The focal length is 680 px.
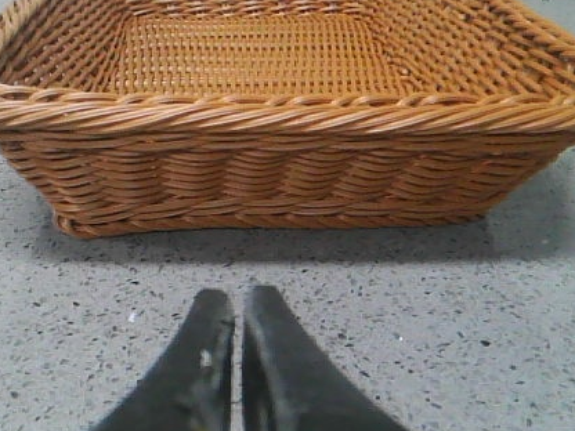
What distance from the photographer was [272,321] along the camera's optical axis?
9.7 cm

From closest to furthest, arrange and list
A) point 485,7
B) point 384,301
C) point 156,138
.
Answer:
point 156,138 < point 384,301 < point 485,7

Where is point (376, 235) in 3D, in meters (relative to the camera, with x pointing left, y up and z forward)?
(-0.035, -0.008, 0.275)

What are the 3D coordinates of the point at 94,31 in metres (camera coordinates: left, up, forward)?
(0.112, 0.108, 0.386)

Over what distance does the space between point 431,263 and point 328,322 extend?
0.054 meters

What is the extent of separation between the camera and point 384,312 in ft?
0.771

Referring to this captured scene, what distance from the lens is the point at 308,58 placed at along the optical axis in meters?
0.415

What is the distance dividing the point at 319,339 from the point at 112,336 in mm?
66

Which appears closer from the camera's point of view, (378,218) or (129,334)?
(129,334)

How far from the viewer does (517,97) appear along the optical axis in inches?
8.83

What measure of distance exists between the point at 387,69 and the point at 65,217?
22.3 cm

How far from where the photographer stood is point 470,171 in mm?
249

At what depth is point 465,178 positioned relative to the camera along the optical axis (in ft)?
0.826

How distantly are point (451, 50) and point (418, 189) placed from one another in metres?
0.132

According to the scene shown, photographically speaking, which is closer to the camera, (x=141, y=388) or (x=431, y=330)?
(x=141, y=388)

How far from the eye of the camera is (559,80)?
0.274 metres

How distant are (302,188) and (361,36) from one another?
237 millimetres

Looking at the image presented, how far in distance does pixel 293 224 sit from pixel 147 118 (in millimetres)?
86

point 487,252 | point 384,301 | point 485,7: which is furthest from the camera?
point 485,7

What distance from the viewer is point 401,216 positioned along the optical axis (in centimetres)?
27.0

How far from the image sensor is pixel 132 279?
242 mm

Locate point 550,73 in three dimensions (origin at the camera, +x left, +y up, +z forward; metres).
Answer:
(-0.106, 0.057, 0.282)
